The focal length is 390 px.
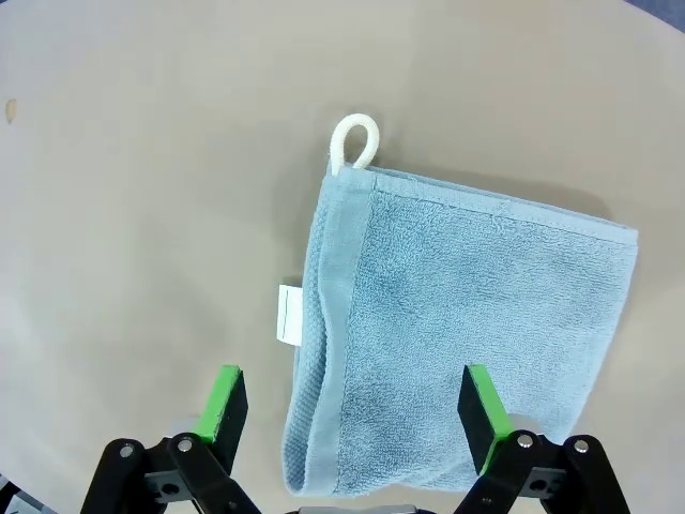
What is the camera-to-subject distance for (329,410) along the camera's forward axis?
0.643ft

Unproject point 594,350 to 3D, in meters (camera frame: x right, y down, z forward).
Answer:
(0.148, 0.051, 0.192)

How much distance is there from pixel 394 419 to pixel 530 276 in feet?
0.351

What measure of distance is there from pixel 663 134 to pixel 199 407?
34.4 centimetres

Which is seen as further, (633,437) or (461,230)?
(633,437)

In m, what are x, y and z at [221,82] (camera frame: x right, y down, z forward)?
(-0.064, -0.095, 0.182)

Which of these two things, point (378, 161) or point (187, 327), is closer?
point (378, 161)

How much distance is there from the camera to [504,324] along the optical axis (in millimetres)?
193

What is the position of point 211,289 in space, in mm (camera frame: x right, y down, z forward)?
(-77, 15, 216)

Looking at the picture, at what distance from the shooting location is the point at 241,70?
0.587 feet

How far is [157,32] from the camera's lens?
176 mm

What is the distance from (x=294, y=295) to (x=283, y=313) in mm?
14

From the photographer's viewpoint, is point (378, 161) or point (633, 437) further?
point (633, 437)

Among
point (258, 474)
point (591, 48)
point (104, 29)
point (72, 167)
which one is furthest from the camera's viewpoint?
point (258, 474)

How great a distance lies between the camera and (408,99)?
0.175m

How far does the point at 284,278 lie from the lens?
20.9 centimetres

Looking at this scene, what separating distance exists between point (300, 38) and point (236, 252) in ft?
0.390

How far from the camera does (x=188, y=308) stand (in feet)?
0.728

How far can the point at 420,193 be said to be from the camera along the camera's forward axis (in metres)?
0.173

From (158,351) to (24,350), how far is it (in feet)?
0.562

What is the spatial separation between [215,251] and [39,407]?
0.286 meters

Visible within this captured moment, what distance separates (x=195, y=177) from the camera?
0.649ft

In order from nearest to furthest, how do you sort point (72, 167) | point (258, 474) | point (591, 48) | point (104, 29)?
point (591, 48) < point (104, 29) < point (72, 167) < point (258, 474)
